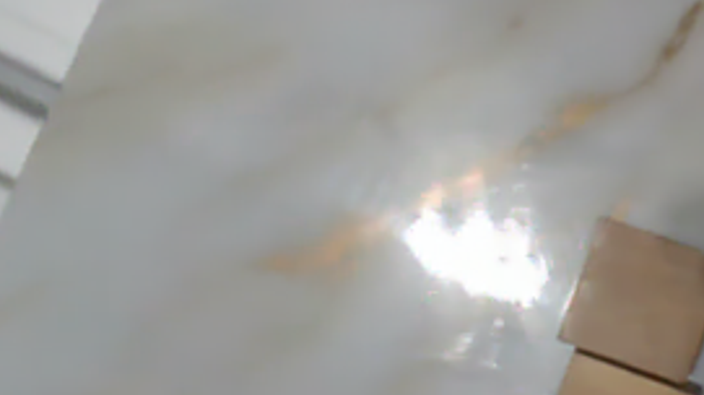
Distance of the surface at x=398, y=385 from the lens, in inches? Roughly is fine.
The camera is 11 inches from the surface at x=398, y=385.
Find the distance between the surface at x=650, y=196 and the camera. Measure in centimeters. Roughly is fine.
Somewhere near 28 centimeters.
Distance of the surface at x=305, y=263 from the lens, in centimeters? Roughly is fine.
It's roughly 30 centimeters from the lens.
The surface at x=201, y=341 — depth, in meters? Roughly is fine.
Depth: 0.30 meters.
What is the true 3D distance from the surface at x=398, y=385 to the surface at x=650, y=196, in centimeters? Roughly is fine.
I get 8 centimeters.
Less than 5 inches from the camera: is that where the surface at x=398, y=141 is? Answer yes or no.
no
